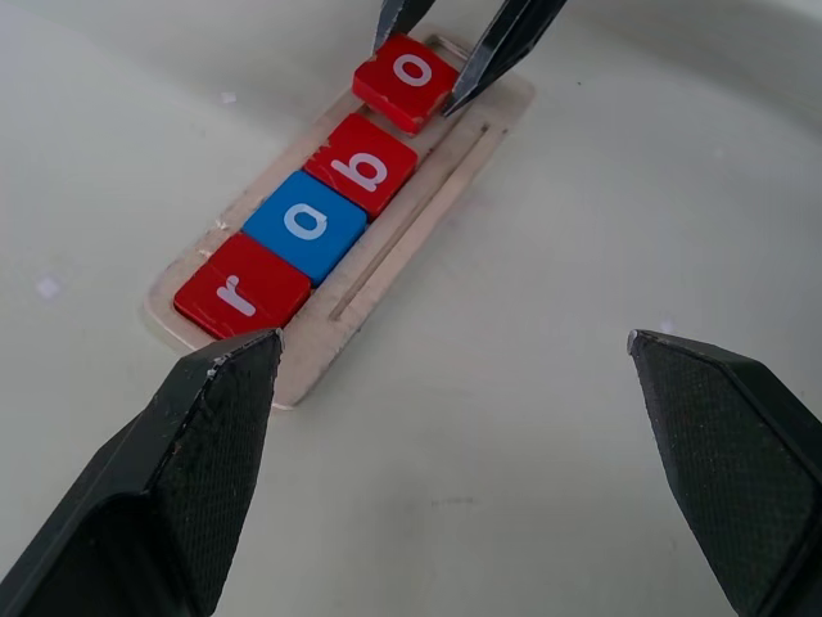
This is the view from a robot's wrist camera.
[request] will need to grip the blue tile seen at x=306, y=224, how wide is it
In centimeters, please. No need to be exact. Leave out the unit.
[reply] 3
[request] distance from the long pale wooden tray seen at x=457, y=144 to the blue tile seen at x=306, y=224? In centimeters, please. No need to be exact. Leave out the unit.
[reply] 7
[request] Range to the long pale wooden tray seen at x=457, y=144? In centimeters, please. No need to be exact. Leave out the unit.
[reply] 20
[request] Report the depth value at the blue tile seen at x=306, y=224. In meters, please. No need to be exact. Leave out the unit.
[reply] 0.17
